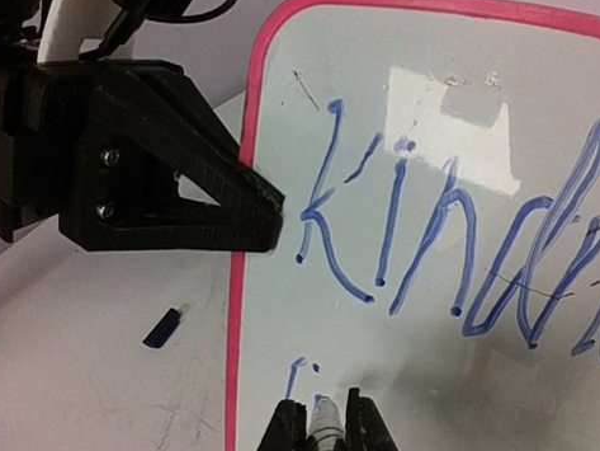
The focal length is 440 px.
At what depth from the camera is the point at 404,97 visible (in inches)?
4.70

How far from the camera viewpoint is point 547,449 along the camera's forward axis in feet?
0.39

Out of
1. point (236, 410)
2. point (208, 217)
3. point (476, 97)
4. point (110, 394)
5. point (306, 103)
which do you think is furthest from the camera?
point (110, 394)

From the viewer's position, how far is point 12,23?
16.1cm

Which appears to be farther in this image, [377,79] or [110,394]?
[110,394]

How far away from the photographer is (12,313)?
0.43 metres

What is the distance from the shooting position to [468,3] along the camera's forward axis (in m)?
0.10

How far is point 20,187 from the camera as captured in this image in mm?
137

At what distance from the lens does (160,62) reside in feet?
0.64

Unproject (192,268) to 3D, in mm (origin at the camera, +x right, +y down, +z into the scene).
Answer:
(-110, 44, 436)

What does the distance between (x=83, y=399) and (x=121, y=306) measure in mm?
105

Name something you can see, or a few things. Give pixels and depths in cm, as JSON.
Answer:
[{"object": "small dark marker cap", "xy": [164, 327], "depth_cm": 38.3}]

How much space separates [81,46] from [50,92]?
0.05m

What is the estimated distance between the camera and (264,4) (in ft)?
2.18

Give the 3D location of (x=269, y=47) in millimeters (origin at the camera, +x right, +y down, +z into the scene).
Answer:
(-11, -59, 138)

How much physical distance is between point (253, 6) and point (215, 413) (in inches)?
23.77

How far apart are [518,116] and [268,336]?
118 millimetres

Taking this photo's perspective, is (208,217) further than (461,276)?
Yes
